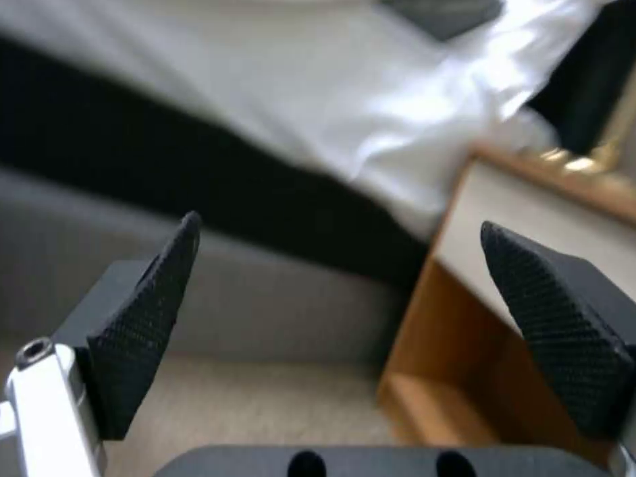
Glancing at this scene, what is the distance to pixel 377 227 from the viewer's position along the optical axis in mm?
587

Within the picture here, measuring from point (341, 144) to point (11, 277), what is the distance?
0.460 metres

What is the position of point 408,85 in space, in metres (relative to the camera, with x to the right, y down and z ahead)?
(0.141, -0.180, 0.511)

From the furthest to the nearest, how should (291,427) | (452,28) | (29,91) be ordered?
(452,28) → (291,427) → (29,91)

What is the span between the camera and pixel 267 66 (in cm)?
44.1

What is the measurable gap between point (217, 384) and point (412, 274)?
393mm

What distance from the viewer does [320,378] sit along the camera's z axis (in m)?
0.631

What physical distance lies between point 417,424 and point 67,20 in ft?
2.124

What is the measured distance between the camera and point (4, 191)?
39.0 cm

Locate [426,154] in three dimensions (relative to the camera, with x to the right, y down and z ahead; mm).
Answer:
(177, -102, 533)

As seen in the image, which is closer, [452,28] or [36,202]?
[36,202]

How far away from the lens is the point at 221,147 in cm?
46.5

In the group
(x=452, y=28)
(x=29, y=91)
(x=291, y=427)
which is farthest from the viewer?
(x=452, y=28)

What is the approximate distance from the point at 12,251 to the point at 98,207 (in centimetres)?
10.7

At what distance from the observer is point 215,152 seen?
46.5cm

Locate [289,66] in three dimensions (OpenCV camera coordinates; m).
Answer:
(-0.039, -0.178, 0.450)

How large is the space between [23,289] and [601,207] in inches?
27.90

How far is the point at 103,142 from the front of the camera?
1.391ft

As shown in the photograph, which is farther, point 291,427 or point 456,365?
point 456,365

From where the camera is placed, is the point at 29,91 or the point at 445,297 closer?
the point at 29,91

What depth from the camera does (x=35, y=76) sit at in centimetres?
39.0

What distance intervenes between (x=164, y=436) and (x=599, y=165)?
67.9 centimetres

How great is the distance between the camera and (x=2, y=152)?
0.398 m
